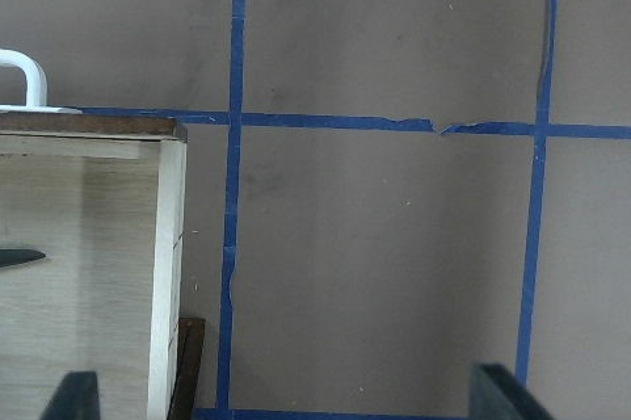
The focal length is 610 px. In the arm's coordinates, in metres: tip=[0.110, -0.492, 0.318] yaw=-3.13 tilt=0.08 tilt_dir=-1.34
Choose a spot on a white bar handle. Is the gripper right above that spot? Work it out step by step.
White bar handle: at (26, 67)
Going straight down, the gripper lands at: (259, 222)
Error right in the picture ≈ -0.122 m
Error up in the picture ≈ 0.104 m
Picture right, in the arm's axes = (cos(yaw), sin(yaw)) = (cos(-3.13), sin(-3.13)) = (-1.000, -0.012)
Picture up, in the arm's axes = (-sin(yaw), cos(yaw)) = (0.012, -1.000)
Move = error right × picture right + error up × picture up = -0.122 × (-1.000, -0.012) + 0.104 × (0.012, -1.000) = (0.123, -0.103) m
Goal = tip + move = (0.110, -0.492) + (0.123, -0.103) = (0.233, -0.595) m
Length of the move = √(0.123² + (-0.103)²) = 0.160 m
Lined up (within 0.02 m)? 0.160 ≥ 0.02, so no
